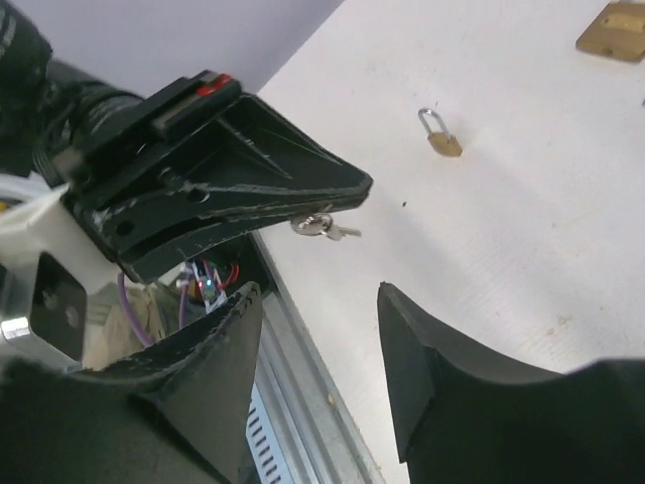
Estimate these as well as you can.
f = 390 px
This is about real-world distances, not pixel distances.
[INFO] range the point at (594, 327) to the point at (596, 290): 28 mm
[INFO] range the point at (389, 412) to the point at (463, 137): 286 mm
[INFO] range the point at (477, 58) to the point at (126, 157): 405 mm
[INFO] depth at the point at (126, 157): 178 mm
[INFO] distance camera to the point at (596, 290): 302 mm
